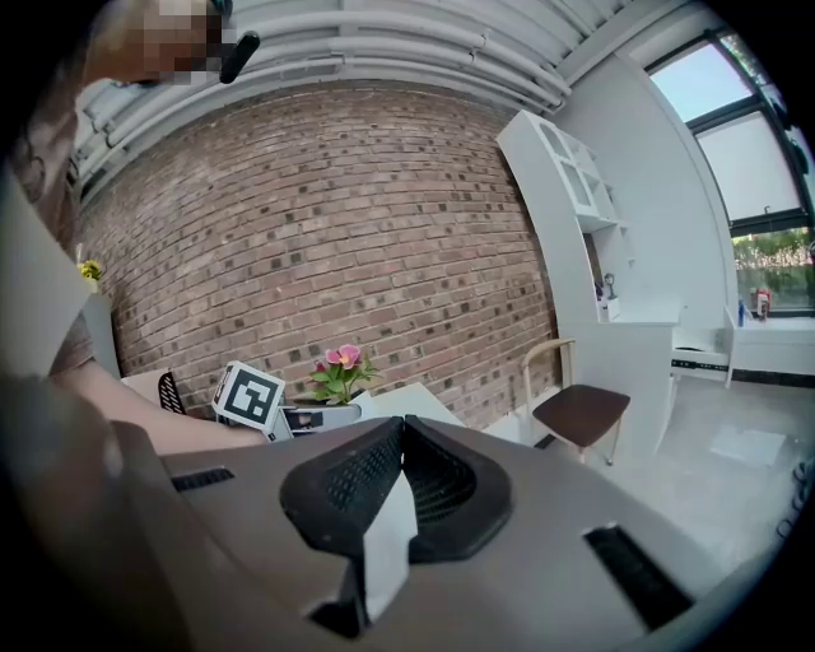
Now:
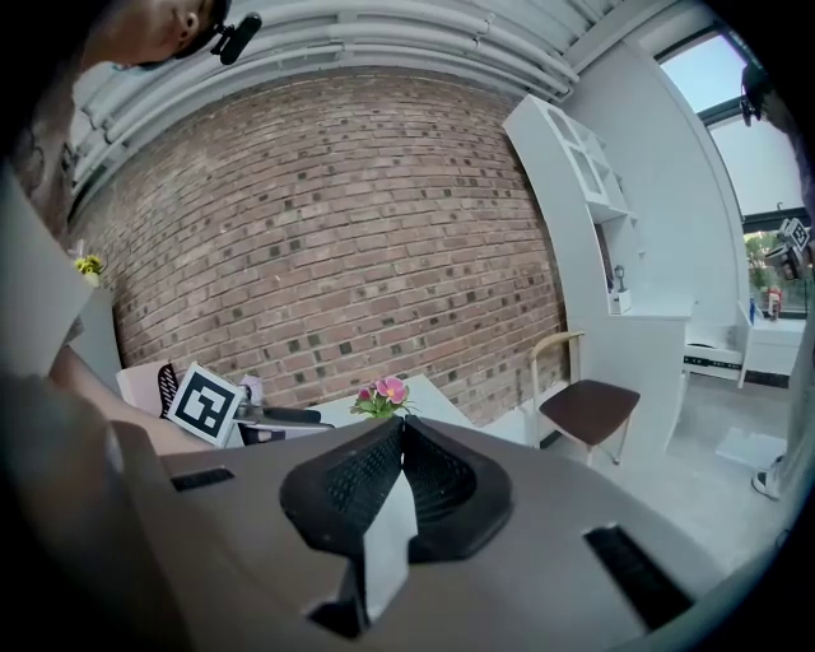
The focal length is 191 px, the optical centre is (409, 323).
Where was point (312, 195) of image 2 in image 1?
[313, 209]
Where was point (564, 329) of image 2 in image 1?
[555, 336]
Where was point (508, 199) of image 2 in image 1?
[501, 212]
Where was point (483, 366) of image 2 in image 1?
[477, 373]
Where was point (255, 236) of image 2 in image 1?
[256, 248]
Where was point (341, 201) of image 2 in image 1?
[341, 216]
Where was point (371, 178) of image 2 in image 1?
[369, 193]
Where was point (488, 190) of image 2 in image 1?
[481, 204]
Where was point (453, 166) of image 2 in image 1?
[448, 181]
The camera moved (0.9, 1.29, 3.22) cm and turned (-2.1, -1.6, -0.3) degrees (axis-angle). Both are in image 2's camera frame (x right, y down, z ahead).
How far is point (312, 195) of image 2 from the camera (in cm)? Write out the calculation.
Match in image 1: (313, 209)
Lens distortion: too large to triangulate
Estimated depth ≈ 60.8 cm
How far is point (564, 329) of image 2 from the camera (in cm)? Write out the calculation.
Match in image 1: (555, 336)
Lens distortion: too large to triangulate
Estimated depth ≈ 94.3 cm
